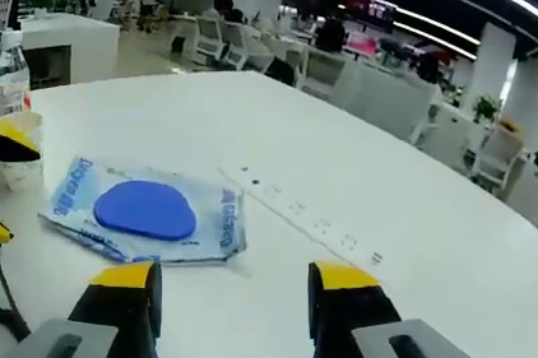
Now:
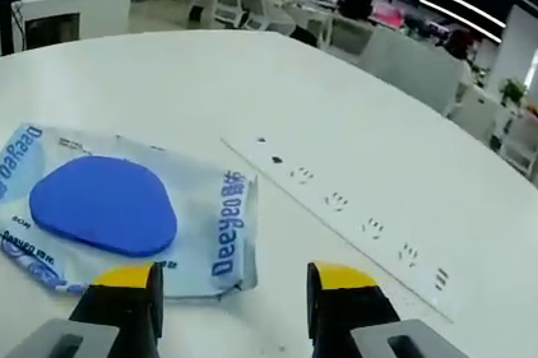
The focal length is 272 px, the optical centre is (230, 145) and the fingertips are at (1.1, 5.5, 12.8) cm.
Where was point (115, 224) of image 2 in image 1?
[157, 221]
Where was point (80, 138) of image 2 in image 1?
[122, 167]
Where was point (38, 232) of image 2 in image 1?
[103, 229]
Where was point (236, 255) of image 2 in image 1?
[234, 234]
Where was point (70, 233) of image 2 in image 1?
[127, 228]
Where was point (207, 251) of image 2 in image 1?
[216, 234]
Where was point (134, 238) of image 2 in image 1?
[169, 228]
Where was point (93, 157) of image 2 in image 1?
[134, 181]
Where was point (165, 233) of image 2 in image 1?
[189, 225]
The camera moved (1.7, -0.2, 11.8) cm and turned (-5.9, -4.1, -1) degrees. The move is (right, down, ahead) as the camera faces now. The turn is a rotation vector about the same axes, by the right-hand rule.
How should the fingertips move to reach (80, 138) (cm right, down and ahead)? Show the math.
In image 1: (122, 167)
Lens distortion: too large to triangulate
Depth ≈ 20.8 cm
Right of the camera ≈ -12.8 cm
Down from the camera ≈ -0.7 cm
Offset = (right, down, depth) - fingertips = (-12.8, -0.7, 20.8) - (1.1, 5.5, 12.8) = (-13.9, -6.2, 8.0) cm
Would the fingertips close on that exact spot? no
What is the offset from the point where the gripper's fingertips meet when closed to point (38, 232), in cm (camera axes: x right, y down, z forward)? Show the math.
In image 1: (103, 229)
Lens distortion: too large to triangulate
Depth ≈ 13.9 cm
Right of the camera ≈ -12.6 cm
Down from the camera ≈ 5.7 cm
Offset = (right, down, depth) - fingertips = (-12.6, 5.7, 13.9) - (1.1, 5.5, 12.8) = (-13.7, 0.2, 1.1) cm
Would the fingertips close on that exact spot? no
